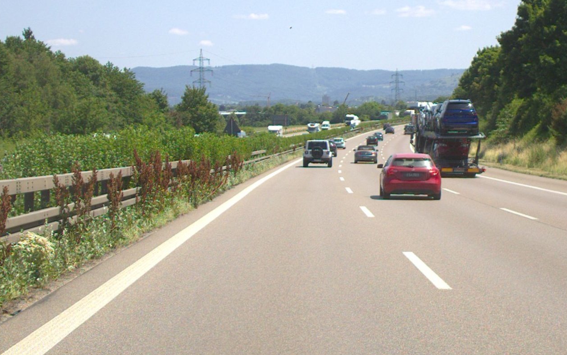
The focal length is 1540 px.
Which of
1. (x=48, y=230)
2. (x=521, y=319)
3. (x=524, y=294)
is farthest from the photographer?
(x=48, y=230)

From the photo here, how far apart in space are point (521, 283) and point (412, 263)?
3036mm

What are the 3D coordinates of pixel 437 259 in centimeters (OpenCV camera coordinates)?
(217, 115, 2165)

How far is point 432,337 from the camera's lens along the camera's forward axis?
12853 mm

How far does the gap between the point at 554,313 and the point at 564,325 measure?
39.7 inches

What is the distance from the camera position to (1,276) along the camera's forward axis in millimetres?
14231

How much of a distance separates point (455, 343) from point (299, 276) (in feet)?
20.8

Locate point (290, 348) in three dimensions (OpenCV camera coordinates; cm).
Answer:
(5, 132, 1198)

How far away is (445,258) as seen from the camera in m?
22.0

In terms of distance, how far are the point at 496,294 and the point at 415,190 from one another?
93.5ft

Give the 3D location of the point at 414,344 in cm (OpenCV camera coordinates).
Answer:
(104, 132, 1231)

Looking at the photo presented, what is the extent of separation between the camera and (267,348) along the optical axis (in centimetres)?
1199

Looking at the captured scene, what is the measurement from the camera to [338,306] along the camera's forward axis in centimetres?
1519

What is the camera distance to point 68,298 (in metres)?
15.9

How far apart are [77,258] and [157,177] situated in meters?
9.62

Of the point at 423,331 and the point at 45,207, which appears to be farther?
the point at 45,207

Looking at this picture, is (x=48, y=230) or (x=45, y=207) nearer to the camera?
(x=48, y=230)

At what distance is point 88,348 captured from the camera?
39.3 ft

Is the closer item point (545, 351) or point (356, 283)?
point (545, 351)

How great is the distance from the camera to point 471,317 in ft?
46.9

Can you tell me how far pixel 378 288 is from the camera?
17.2 metres

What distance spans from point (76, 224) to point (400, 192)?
25365 mm

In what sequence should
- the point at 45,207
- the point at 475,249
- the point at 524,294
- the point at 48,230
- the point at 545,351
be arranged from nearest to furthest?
the point at 545,351 → the point at 524,294 → the point at 48,230 → the point at 45,207 → the point at 475,249
